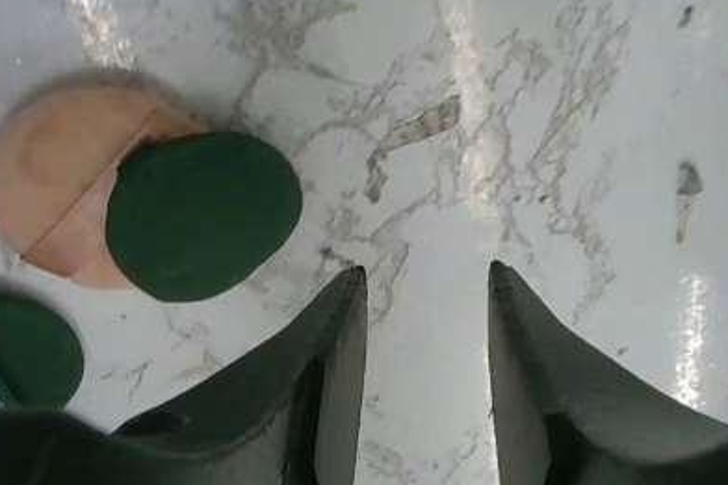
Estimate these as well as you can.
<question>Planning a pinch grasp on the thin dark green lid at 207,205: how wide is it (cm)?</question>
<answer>5.1 centimeters</answer>
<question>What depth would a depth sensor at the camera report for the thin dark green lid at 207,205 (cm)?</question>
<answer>19.0 centimeters</answer>
